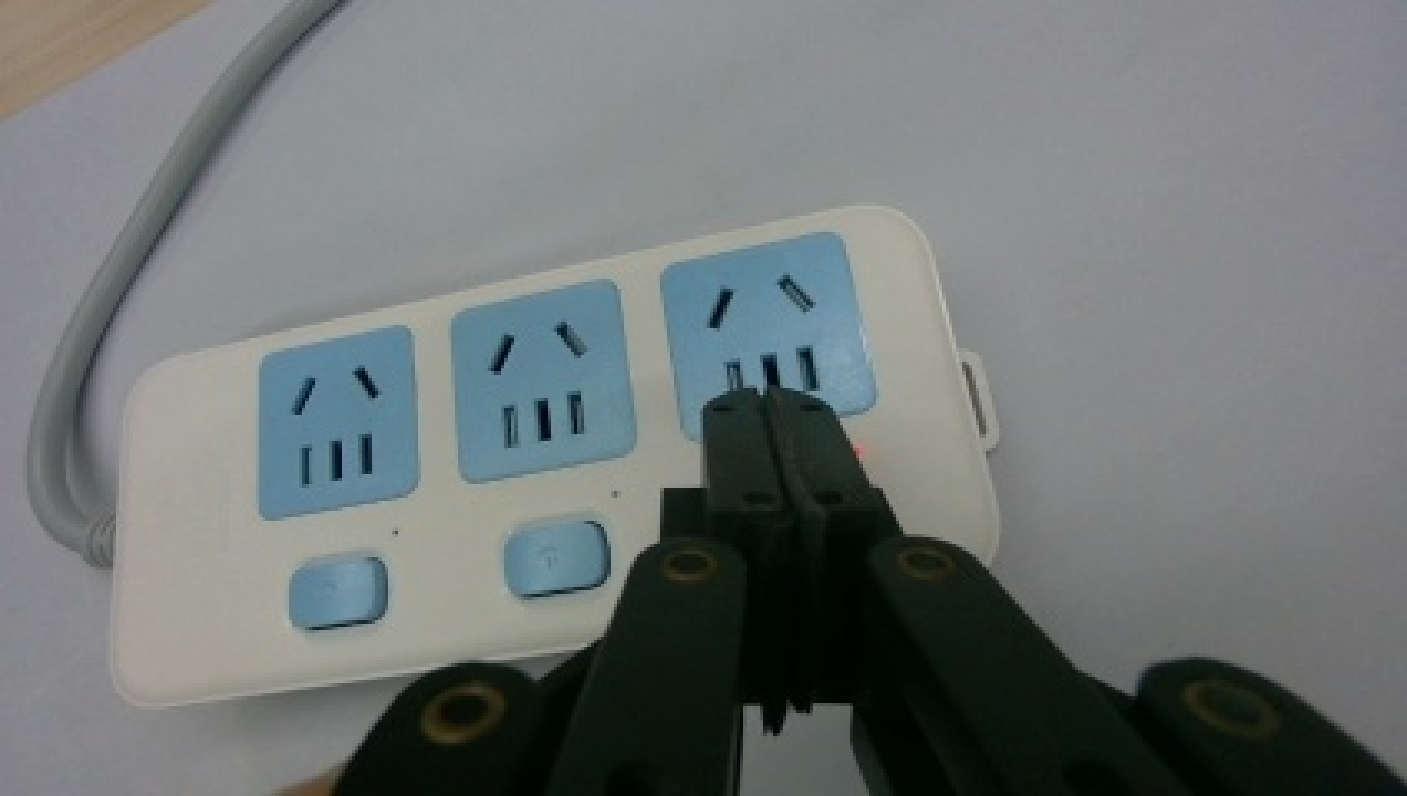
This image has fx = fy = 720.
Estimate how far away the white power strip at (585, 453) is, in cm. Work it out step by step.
Real size ≈ 16.7 cm
Opposite edges: (118, 554), (968, 371)
Apparent size = √((968 - 118)² + (554 - 371)²) = 869 px
Distance from the camera = focal length · real size / apparent size = 720 · 16.7 / 869 = 13.8 cm
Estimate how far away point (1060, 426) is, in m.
0.146
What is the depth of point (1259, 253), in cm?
14.7
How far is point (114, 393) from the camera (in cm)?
18.8
